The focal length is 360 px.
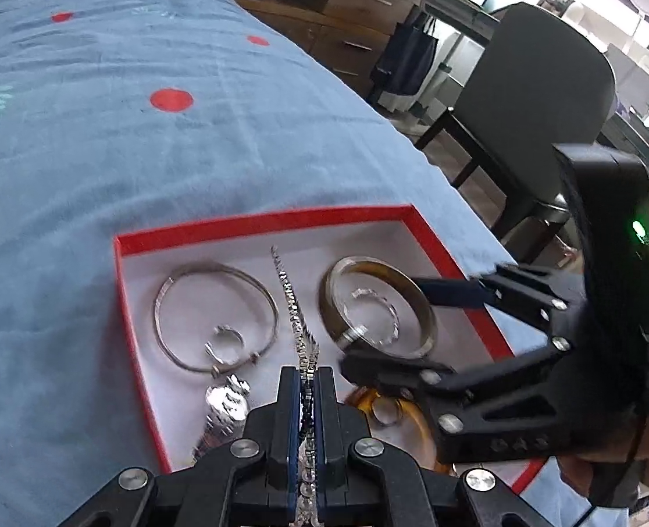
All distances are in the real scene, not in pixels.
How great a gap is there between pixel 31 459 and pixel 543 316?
0.258 metres

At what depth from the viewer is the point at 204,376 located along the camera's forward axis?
0.165 m

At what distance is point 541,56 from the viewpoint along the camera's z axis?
2.162 ft

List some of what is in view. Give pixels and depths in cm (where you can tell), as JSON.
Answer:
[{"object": "brown bangle", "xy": [377, 265]}, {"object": "red box", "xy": [263, 223], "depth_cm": 20.4}, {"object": "dark chair", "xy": [548, 81], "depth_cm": 67.0}, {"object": "thin silver bangle", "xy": [214, 319]}, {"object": "silver chain necklace", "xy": [292, 307]}]

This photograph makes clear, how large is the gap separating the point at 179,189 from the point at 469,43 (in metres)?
1.729

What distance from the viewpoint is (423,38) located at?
1.299 meters

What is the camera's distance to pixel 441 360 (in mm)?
226

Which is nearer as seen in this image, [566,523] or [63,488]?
[63,488]

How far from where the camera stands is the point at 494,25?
876mm

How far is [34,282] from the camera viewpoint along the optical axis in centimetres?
14.7

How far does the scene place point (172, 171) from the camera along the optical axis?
24.0 cm

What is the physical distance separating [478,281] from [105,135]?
29.6 cm

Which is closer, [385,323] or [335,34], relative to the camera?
[385,323]

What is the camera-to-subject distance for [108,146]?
0.232 meters

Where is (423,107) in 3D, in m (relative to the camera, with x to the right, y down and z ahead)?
(0.519, -0.816, 1.696)

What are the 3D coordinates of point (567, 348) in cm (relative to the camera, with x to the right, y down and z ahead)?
(10.2, 3.4, 12.2)

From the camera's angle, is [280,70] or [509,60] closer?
[280,70]

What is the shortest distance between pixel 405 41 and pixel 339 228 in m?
1.441
